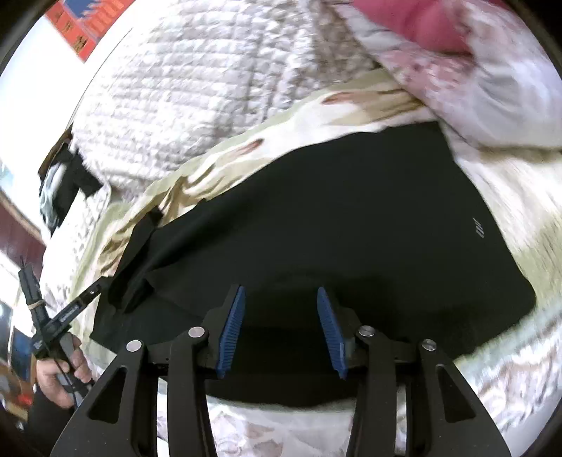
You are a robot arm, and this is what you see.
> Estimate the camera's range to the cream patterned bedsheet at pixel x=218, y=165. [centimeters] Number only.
35.7
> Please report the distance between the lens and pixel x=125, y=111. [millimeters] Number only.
427
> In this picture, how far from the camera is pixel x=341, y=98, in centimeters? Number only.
27.8
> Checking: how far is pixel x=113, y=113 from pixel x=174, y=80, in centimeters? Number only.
24.3
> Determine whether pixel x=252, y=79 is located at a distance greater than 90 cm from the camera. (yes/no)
No.
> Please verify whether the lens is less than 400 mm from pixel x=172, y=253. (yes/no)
Yes.
